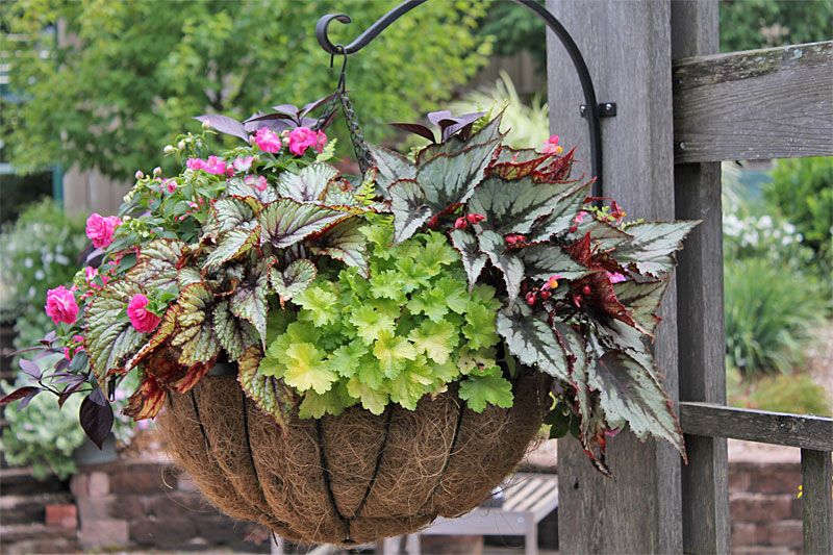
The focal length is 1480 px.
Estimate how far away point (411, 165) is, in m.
1.563
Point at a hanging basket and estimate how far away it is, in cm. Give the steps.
Position in the image: (350, 458)
Opposite edges: (178, 461), (522, 455)
Span in pixels = sqrt((522 - 178)^2 + (461 - 455)^2) = 344 px
Physical span ≈ 35.9 cm
Depth = focal length * physical span / span in pixels = 1480 * 35.9 / 344 = 154.5 cm
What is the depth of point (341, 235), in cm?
150.8
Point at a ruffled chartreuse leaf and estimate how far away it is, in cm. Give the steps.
Position in the image: (486, 390)
Opposite edges: (458, 390), (511, 390)
Span in pixels = 511 - 458 = 53 px
Physical span ≈ 5.4 cm
Depth = focal length * physical span / span in pixels = 1480 * 5.4 / 53 = 150.8 cm
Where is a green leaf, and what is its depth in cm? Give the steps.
Position in the image: (513, 203)
Opposite edges: (467, 208), (562, 193)
Span in pixels = sqrt((562 - 467)^2 + (208 - 193)^2) = 96 px
Physical span ≈ 10.1 cm
Depth = focal length * physical span / span in pixels = 1480 * 10.1 / 96 = 155.7 cm
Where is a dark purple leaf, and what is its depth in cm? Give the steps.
Position in the image: (224, 125)
Opposite edges: (198, 116), (248, 135)
Span in pixels = sqrt((248 - 198)^2 + (135 - 116)^2) = 53 px
Physical span ≈ 6.1 cm
Depth = focal length * physical span / span in pixels = 1480 * 6.1 / 53 = 170.3 cm
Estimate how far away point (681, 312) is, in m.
1.813
